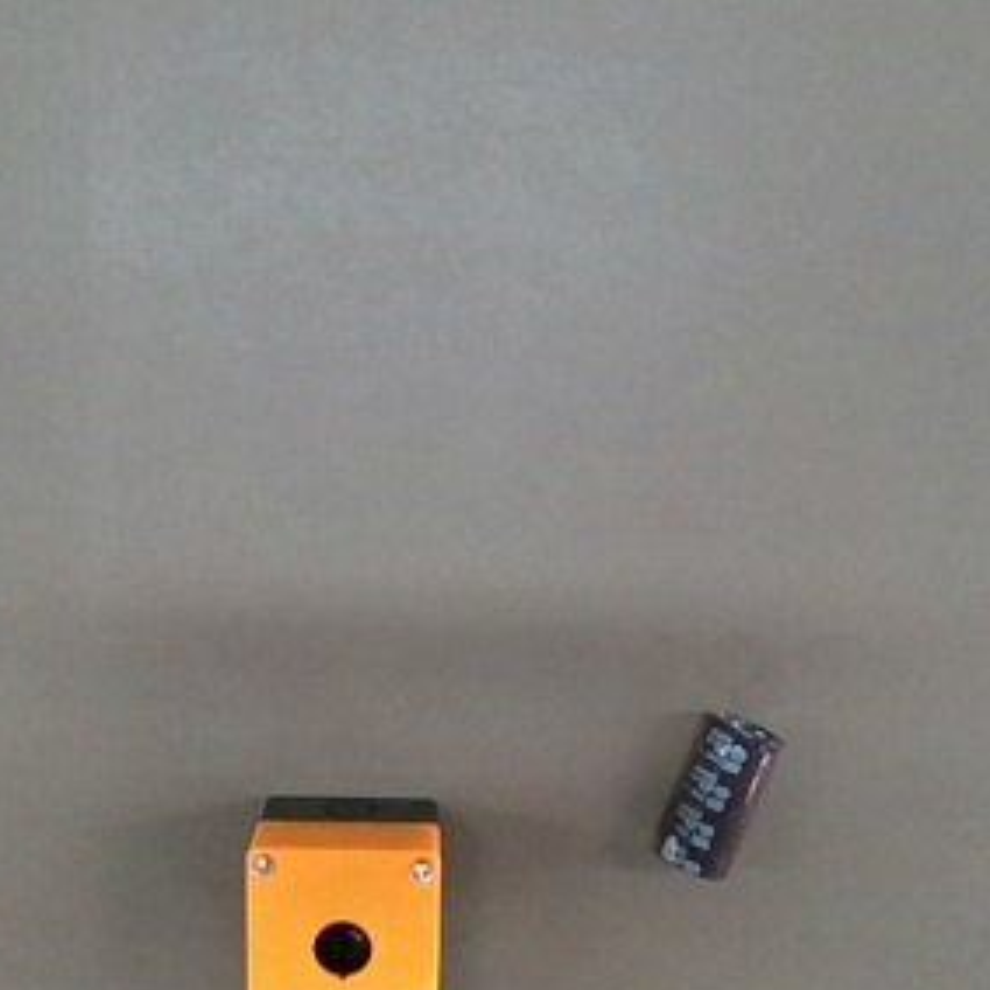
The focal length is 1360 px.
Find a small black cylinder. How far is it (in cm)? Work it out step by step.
Location: (715, 795)
Edge pixels: (682, 872), (746, 721)
Apparent size = sqrt((746 - 682)^2 + (872 - 721)^2) = 164 px
True size ≈ 6.5 cm
Depth = focal length * true size / apparent size = 1360 * 6.5 / 164 = 53.9 cm
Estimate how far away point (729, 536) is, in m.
0.54
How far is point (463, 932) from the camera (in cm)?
56.6
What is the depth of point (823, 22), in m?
0.50
